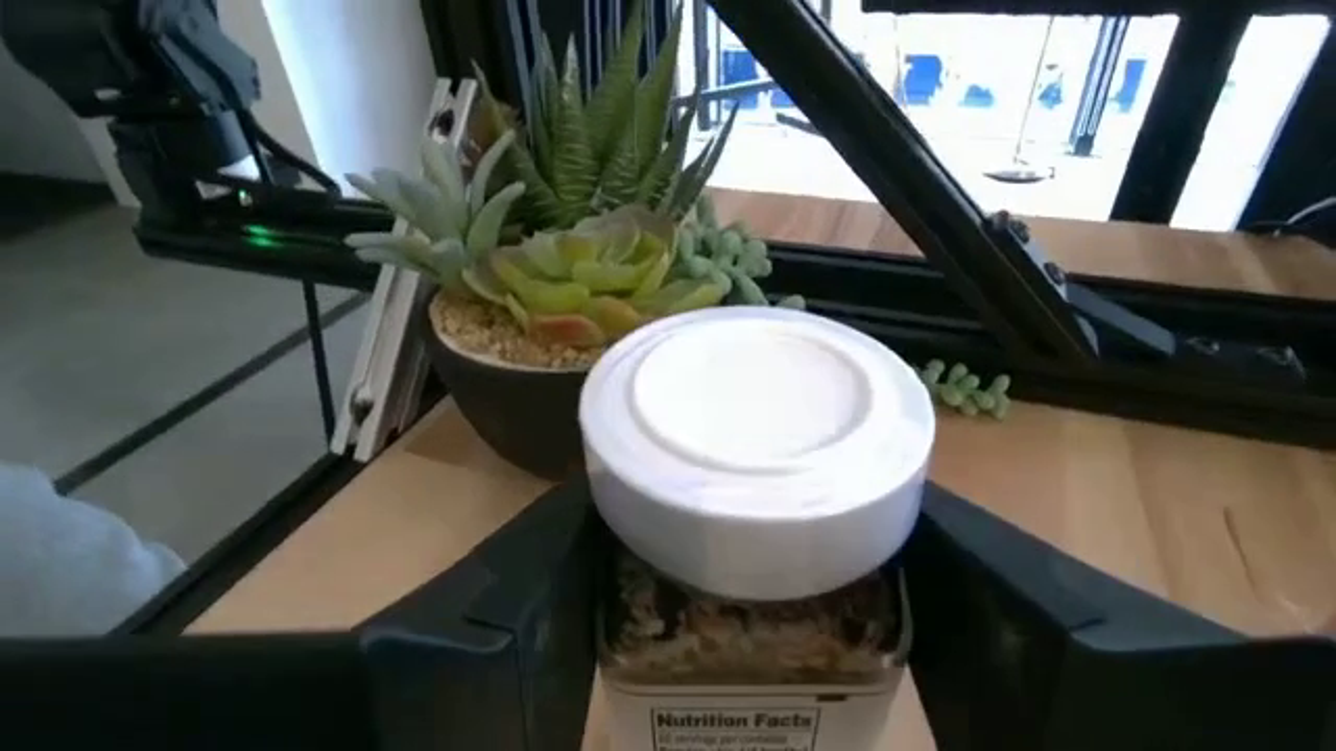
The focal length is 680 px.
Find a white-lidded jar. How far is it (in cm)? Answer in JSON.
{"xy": [758, 424], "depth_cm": 7.8}
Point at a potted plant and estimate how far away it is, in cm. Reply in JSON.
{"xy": [568, 240], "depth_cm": 19.0}
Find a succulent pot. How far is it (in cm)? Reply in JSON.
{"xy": [516, 399], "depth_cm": 19.0}
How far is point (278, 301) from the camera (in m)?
1.72
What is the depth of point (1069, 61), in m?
2.43
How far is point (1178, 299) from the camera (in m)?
0.26
